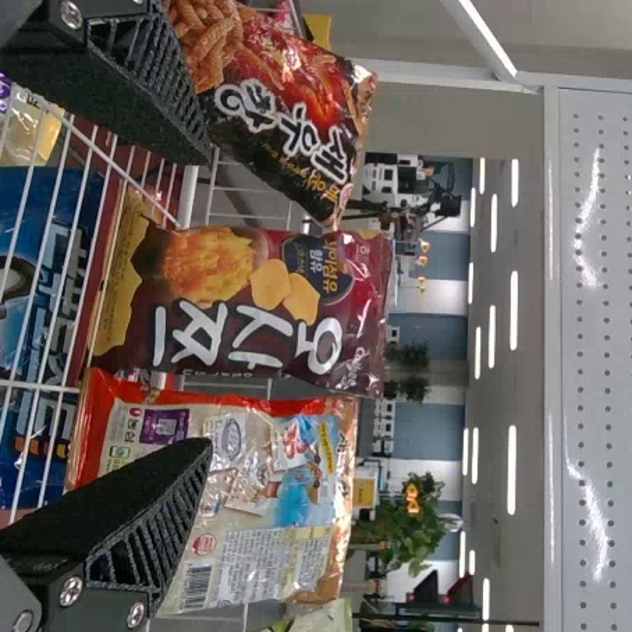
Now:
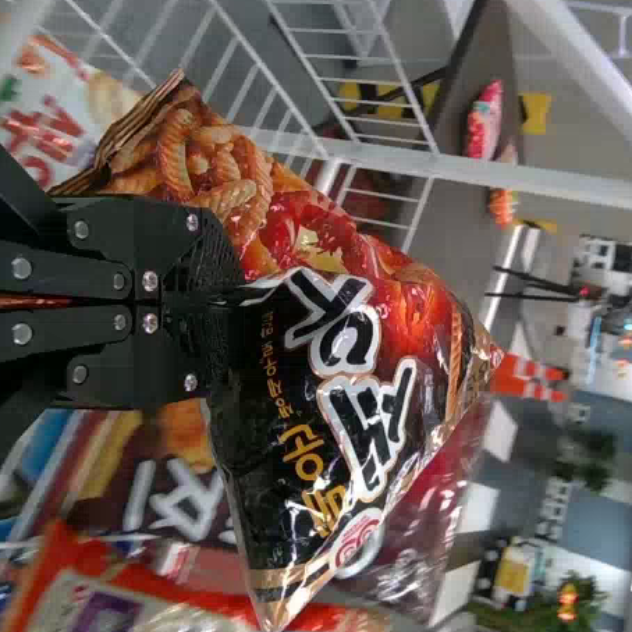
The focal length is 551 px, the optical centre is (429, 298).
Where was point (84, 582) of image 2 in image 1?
[134, 406]
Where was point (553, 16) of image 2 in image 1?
out of view
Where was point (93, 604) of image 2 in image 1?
[148, 417]
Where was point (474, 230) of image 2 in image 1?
hidden
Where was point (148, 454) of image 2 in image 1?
[158, 301]
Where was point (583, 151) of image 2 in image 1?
hidden
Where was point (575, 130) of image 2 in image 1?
[358, 53]
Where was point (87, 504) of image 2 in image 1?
[112, 353]
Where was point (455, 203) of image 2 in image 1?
hidden
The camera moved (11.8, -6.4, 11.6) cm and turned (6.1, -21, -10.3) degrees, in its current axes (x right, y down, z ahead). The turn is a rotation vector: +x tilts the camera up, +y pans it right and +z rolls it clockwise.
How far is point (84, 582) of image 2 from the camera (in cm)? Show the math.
Match in image 1: (134, 406)
Lens distortion: small
Corrected for the turn = (134, 406) rotated by (-6.1, 21, 10.3) degrees = (338, 419)
Parallax in x = 338 - 84 = 254 px
Pixels from centre = 338 - 429 = -91 px
Depth = (focal length * move right - pixels from centre * move ahead) / parallax = (551 * 11.8 - (-91) * 11.6) / 254 = (6501.8 - (-1055.6)) / 254 = 7557.4 / 254 = 29.8 cm
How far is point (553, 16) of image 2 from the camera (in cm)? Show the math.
Match in image 1: out of view, so can't triangulate
Estimated depth ~ 27.4 cm
